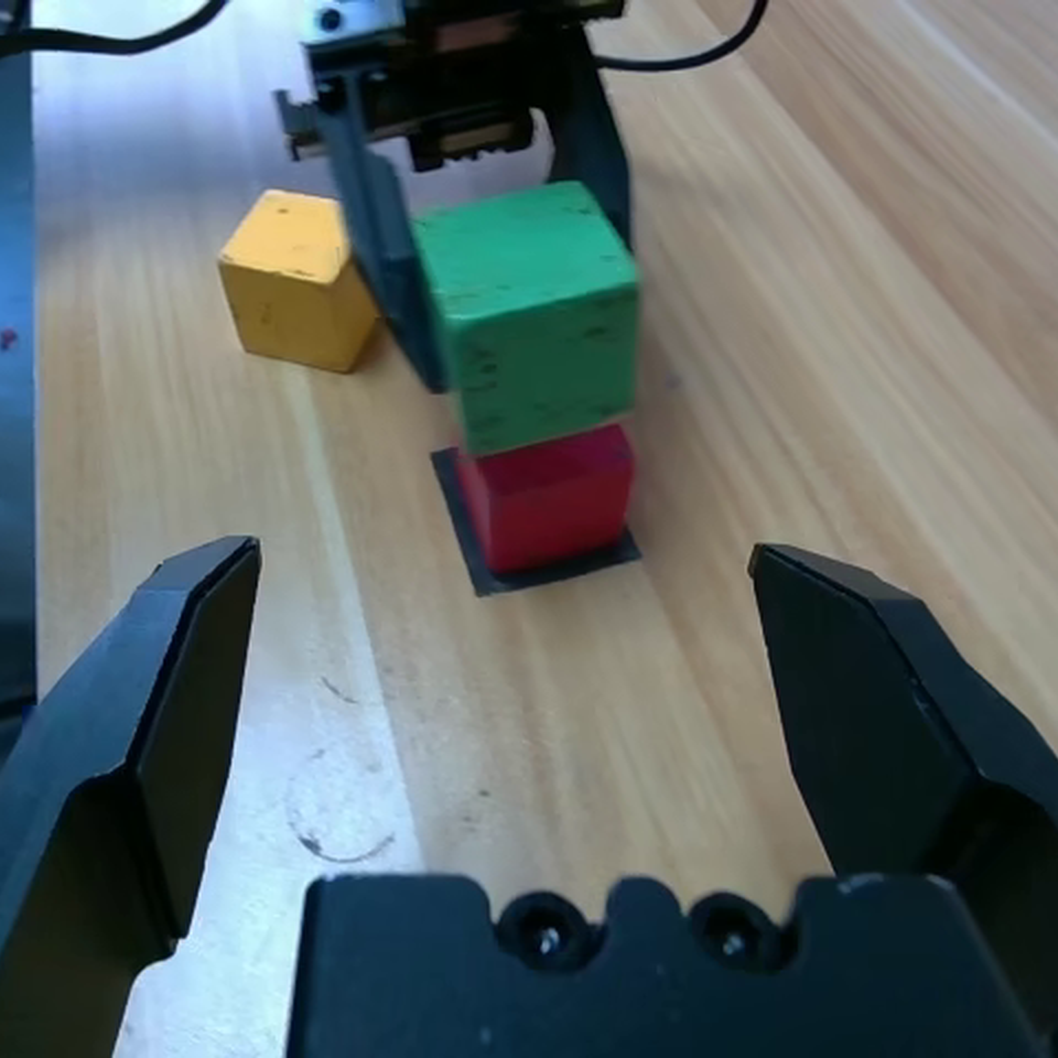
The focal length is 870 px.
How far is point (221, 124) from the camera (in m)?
0.373
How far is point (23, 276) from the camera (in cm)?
143.9
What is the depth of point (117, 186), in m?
0.354
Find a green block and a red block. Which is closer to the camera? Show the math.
Green block: at (530, 274), depth ≈ 17.5 cm
Red block: at (545, 501), depth ≈ 22.1 cm
Compare the depths: 17.5 < 22.1
Closer to the camera: green block
